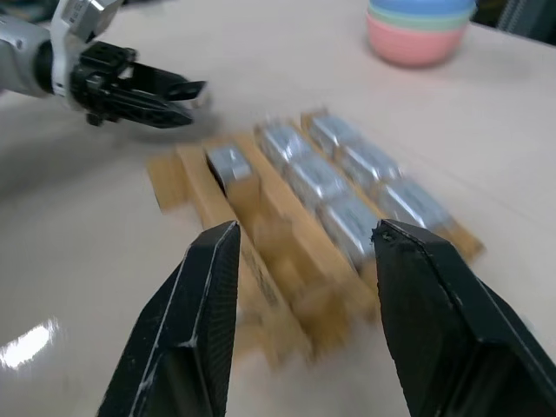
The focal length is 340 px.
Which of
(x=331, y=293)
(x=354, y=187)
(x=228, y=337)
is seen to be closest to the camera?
(x=228, y=337)

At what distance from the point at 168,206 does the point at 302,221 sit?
11.9 centimetres

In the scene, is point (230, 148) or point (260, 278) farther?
point (230, 148)

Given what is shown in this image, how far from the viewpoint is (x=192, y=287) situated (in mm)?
66

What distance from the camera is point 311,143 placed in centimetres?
26.8

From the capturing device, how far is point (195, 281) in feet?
0.222

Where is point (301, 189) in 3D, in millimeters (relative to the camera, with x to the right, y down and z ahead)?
(19, -13, 231)

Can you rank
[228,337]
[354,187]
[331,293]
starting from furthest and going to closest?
[354,187]
[331,293]
[228,337]

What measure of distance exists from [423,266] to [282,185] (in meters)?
0.170

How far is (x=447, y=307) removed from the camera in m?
0.062

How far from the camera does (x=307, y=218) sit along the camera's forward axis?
8.46 inches

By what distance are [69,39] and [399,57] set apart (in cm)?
37.1

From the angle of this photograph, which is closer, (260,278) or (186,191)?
(260,278)

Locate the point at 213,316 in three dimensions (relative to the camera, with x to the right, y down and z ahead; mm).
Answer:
(-12, 21, 66)

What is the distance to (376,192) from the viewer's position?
23.0 cm

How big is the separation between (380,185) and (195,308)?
0.628 ft

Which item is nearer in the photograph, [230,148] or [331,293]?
[331,293]

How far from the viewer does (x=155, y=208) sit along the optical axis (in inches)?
11.10

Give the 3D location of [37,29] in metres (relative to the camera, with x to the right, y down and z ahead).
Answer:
(-0.190, -0.144, 0.273)

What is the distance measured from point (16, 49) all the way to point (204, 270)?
30.1 cm

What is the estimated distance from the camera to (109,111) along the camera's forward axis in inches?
11.38

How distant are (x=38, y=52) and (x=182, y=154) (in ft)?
0.483

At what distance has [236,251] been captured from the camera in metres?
0.097
